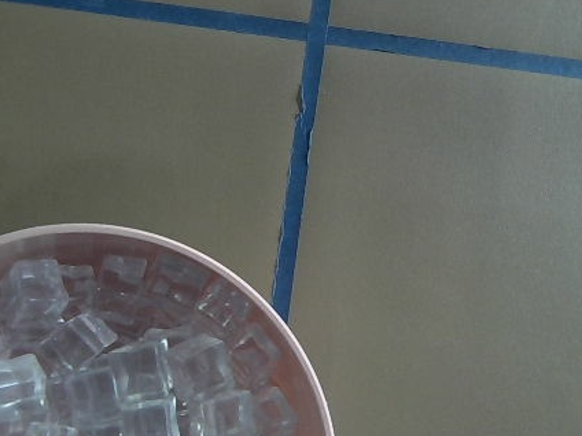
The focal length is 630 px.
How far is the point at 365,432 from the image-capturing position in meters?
0.35

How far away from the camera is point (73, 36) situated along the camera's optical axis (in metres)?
0.35

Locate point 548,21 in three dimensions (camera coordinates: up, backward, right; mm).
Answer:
(109, -350, 142)

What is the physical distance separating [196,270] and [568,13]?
249 mm

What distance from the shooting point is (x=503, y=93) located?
13.77 inches

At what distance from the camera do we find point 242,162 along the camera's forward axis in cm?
34.9

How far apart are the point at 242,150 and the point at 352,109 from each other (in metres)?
0.06

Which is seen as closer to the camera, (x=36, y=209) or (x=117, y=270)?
(x=117, y=270)

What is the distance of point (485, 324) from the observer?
1.142 ft

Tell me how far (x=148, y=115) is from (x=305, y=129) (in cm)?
8.6

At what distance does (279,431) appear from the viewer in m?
0.30

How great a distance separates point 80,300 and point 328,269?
0.427 feet

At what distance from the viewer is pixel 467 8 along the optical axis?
35.0 cm

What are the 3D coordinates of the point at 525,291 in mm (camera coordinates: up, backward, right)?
(-41, -348, 129)

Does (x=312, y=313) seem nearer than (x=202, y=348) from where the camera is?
No

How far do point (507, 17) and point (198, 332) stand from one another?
23.7 cm

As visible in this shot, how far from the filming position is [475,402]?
13.67 inches

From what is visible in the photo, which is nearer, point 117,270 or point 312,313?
point 117,270

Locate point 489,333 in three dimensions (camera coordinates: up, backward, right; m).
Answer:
(-0.064, -0.348, 0.110)

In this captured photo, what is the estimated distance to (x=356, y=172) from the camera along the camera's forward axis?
0.35 meters

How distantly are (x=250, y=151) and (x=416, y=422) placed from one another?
17.5 centimetres
